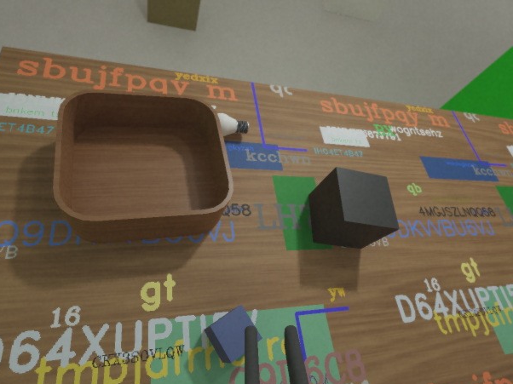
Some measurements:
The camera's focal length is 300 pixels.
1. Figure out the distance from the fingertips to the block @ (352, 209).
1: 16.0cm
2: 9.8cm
1
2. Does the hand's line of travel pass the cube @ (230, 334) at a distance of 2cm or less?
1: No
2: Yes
1
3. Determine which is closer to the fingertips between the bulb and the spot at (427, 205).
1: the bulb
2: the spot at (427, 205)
1
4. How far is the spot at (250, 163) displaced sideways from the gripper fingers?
left 0.6cm
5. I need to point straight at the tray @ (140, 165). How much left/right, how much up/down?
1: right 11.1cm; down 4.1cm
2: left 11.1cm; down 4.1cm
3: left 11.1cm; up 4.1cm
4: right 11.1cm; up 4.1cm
3
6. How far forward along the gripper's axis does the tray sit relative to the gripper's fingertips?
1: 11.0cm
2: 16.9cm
2
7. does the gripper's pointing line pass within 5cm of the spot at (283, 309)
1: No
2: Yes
1
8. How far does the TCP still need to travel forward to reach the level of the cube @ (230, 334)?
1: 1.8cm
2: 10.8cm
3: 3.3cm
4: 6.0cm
4
